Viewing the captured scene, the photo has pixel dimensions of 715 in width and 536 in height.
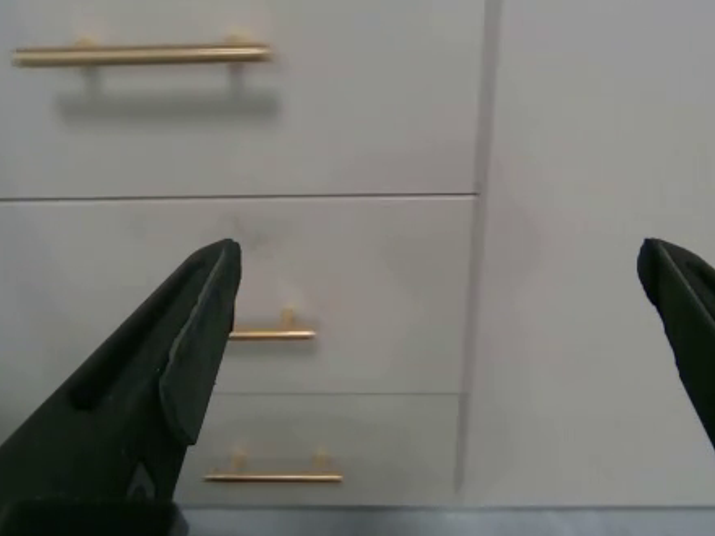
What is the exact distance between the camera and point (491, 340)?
465mm

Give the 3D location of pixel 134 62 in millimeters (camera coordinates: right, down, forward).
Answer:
(-128, -119, 316)

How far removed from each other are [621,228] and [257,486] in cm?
51.5

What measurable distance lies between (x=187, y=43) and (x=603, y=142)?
0.273m

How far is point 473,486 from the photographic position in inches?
24.67

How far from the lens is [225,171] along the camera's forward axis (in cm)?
38.2

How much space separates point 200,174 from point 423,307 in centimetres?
20.4

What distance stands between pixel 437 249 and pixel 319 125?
0.130m

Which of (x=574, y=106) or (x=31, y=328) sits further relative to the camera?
(x=31, y=328)

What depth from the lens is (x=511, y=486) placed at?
0.625 m

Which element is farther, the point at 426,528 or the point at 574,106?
the point at 426,528

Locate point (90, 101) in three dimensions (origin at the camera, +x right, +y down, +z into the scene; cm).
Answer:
(-17.3, -10.9, 35.9)

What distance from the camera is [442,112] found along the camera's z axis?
339 mm

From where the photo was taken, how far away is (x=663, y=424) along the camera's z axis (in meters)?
0.534

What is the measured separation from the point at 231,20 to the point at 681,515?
0.816 meters

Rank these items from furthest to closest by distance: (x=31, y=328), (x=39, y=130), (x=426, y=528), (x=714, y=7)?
(x=426, y=528) > (x=31, y=328) > (x=39, y=130) > (x=714, y=7)

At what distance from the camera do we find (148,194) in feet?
1.312

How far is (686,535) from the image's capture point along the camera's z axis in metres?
0.686

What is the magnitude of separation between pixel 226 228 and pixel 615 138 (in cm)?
28.6

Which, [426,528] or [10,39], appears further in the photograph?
[426,528]

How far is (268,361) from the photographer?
1.661 feet

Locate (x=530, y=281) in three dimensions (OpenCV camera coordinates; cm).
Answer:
(14.1, 1.2, 42.0)

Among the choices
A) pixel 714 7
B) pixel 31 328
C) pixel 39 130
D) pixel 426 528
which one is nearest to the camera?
pixel 714 7
